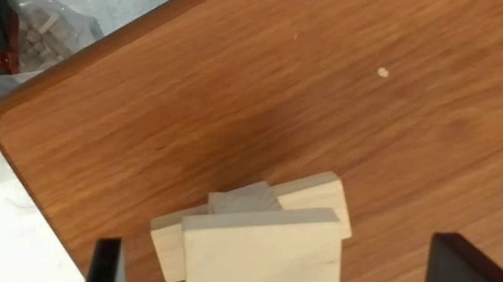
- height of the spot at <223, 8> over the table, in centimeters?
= 0
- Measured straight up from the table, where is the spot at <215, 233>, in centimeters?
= 9
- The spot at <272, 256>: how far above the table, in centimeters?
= 9
